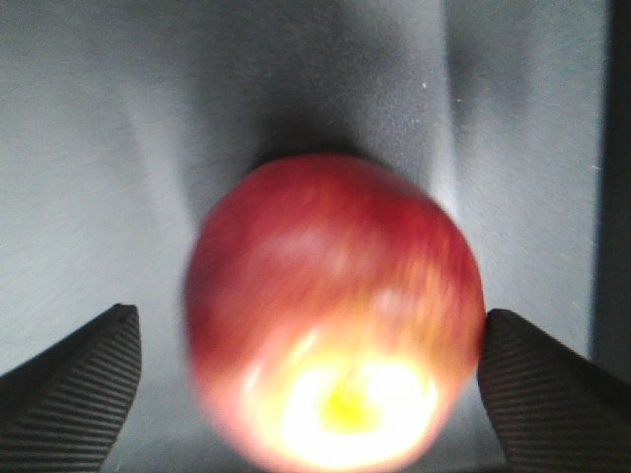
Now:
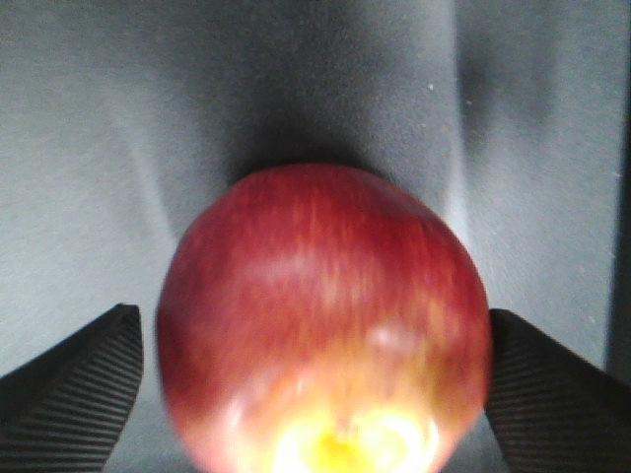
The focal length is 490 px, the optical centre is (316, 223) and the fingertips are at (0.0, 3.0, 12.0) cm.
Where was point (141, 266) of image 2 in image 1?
[156, 252]
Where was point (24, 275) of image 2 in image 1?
[43, 261]
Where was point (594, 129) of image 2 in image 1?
[573, 125]
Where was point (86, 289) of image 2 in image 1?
[103, 273]
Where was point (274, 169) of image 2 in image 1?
[284, 160]
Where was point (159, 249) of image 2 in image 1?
[173, 236]
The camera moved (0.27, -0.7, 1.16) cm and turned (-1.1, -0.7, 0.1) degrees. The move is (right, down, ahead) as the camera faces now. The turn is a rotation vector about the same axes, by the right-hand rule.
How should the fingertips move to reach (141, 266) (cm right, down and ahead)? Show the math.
Match in image 1: (156, 252)
Lens distortion: small
Without the rotation = (156, 252) rotated by (1.1, 0.7, -0.1) degrees = (163, 243)
Disparity in y = 243 - 266 = -23 px
Pixels from centre = 243 - 223 = 20 px
Depth = (focal length * move down - pixels from centre * move ahead) / disparity = (490 * (-0.7) - 20 * 1.16) / (-23) = (-343 - 23.2) / (-23) = -366.2 / (-23) = 15.9 cm
Right of the camera = (x - centre x) * depth / focal length = (141 - 316) * 15.9 / 490 = -5.7 cm
Down from the camera = (y - centre y) * depth / focal length = (266 - 223) * 15.9 / 490 = 1.4 cm
Offset = (right, down, depth) - fingertips = (-5.7, 1.4, 15.9) - (0.0, 3.0, 12.0) = (-5.7, -1.6, 3.9) cm
Would the fingertips close on that exact spot? no
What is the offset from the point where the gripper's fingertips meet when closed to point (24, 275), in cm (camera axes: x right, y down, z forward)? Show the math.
Match in image 1: (43, 261)
Lens distortion: small
Without the rotation = (43, 261) rotated by (1.1, 0.7, -0.1) degrees = (51, 252)
Disparity in x = 51 - 24 = 27 px
Pixels from centre = 51 - 316 = -265 px
Depth = (focal length * move right - pixels from centre * move ahead) / disparity = (490 * 0.27 - (-265) * 1.16) / 27 = (132.3 - (-307.4)) / 27 = 439.7 / 27 = 16.3 cm
Right of the camera = (x - centre x) * depth / focal length = (24 - 316) * 16.3 / 490 = -9.7 cm
Down from the camera = (y - centre y) * depth / focal length = (275 - 223) * 16.3 / 490 = 1.7 cm
Offset = (right, down, depth) - fingertips = (-9.7, 1.7, 16.3) - (0.0, 3.0, 12.0) = (-9.7, -1.3, 4.3) cm
Would the fingertips close on that exact spot? no
